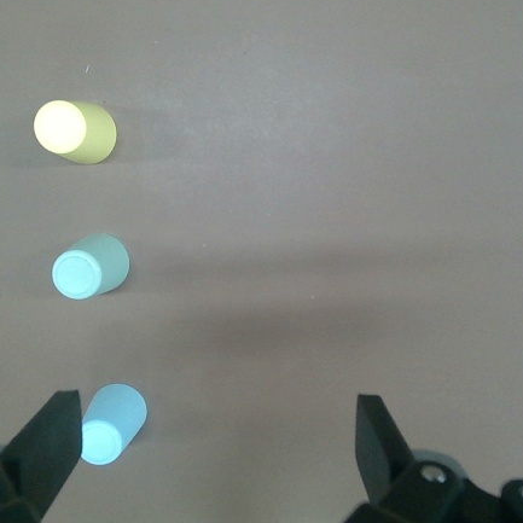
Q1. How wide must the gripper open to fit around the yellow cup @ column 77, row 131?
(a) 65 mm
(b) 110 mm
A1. (a) 65 mm

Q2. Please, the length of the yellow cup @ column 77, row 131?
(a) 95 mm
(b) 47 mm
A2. (a) 95 mm

